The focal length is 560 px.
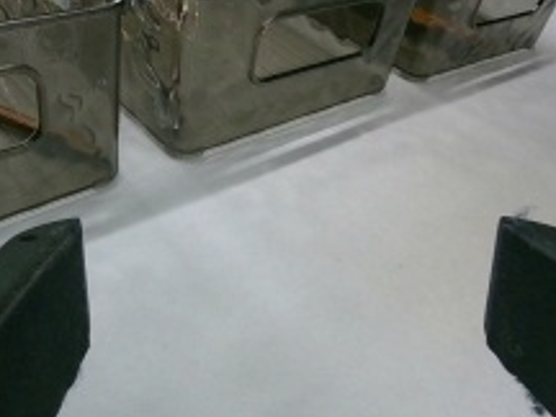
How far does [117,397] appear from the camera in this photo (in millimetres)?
159

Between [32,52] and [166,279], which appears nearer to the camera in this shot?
[32,52]

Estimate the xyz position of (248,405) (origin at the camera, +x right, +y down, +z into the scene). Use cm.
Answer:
(-0.9, 5.9, 16.5)

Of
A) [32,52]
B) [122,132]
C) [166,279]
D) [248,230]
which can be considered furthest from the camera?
[122,132]

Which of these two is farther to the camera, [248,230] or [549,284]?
[248,230]

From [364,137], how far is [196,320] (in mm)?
148

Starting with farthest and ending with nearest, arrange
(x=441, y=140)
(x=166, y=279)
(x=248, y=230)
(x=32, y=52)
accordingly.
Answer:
1. (x=441, y=140)
2. (x=248, y=230)
3. (x=166, y=279)
4. (x=32, y=52)

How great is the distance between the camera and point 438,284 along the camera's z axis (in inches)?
8.66

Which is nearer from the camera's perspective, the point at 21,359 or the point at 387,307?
the point at 21,359

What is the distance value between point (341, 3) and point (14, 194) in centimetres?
16.1

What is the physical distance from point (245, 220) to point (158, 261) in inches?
1.67

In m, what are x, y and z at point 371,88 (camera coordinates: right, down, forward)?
(0.052, -0.068, 0.320)

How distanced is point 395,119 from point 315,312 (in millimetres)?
151

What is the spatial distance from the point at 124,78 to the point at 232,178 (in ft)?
0.23

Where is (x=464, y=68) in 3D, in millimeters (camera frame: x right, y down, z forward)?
(124, -94, 380)

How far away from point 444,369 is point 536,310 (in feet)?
0.35

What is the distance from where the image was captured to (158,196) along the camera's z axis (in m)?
0.23

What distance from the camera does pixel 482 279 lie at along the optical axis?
22.7 centimetres

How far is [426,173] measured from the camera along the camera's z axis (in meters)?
0.28

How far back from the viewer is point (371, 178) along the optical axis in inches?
10.46

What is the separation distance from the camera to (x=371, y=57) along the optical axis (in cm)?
30.0

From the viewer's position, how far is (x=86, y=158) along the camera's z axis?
21.1cm

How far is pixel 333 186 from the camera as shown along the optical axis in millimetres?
256
